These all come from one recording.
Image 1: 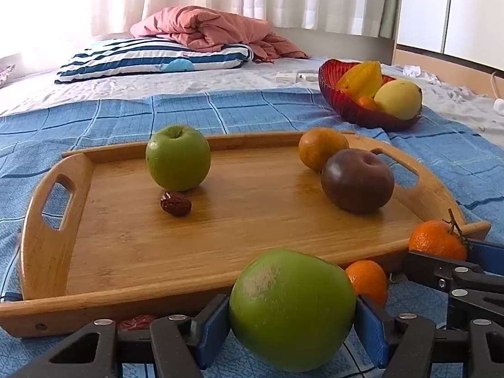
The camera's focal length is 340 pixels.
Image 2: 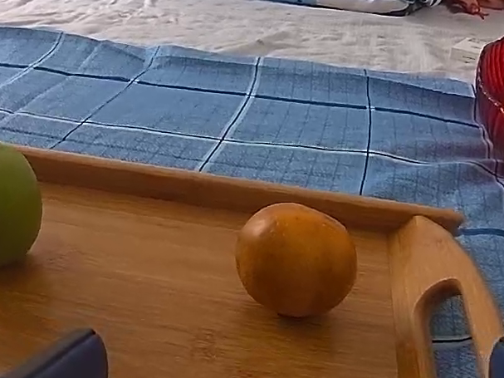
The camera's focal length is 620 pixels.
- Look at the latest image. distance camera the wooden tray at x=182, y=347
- Around 25.2 cm.
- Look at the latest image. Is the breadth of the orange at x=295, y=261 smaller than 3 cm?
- Nope.
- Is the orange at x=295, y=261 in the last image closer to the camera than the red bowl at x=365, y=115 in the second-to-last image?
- Yep.
